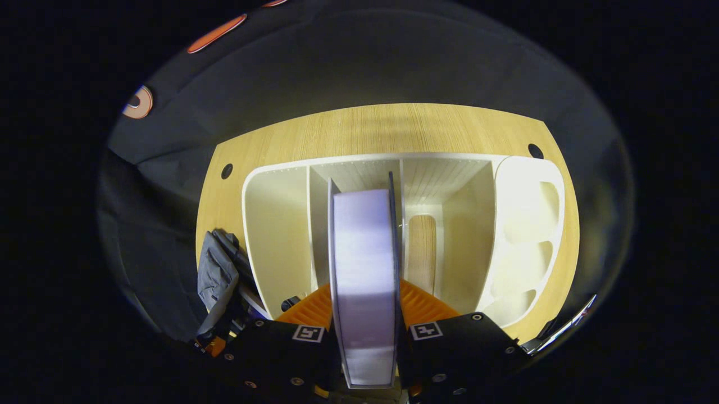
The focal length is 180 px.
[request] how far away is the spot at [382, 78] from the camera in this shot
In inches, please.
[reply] 10.1 in
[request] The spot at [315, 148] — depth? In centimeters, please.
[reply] 36.7 cm
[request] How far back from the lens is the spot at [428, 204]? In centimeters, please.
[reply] 27.5 cm
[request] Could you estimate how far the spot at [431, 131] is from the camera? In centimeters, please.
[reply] 32.5 cm
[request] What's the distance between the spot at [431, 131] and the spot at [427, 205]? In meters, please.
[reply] 0.187 m
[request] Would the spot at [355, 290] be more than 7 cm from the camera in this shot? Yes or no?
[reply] Yes
